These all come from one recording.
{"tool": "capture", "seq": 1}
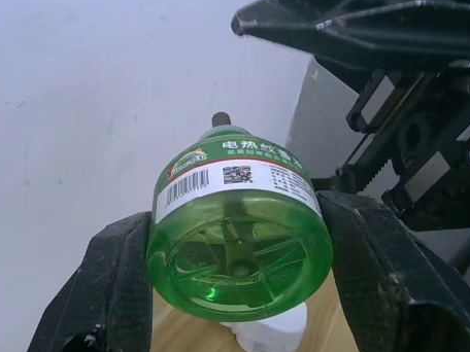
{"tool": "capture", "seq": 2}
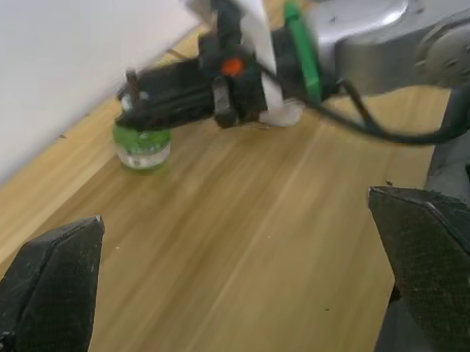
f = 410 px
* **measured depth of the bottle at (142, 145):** 11.8 in
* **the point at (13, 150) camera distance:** 12.6 in
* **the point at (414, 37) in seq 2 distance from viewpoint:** 9.1 in
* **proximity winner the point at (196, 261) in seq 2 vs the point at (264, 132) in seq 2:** The point at (196, 261) in seq 2
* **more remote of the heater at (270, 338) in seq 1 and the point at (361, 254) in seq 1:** The heater at (270, 338) in seq 1
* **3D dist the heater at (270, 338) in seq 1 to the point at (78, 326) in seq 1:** 11.6 in
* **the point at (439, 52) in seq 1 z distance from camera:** 3.6 in
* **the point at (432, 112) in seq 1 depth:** 5.2 in
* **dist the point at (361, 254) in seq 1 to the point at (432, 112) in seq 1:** 3.0 in
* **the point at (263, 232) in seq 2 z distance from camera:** 11.6 in
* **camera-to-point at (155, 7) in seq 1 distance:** 11.6 in
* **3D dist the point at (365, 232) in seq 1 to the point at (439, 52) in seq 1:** 1.8 in
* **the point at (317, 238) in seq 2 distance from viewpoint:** 11.7 in
